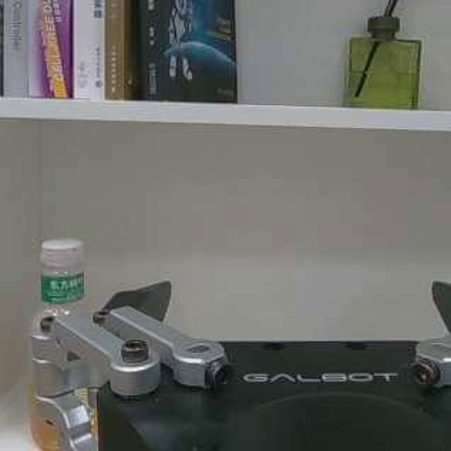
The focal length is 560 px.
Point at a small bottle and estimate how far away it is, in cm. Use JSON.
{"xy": [383, 63], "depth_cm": 70.5}
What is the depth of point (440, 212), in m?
0.766
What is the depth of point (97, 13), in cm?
54.3
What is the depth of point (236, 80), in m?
0.720
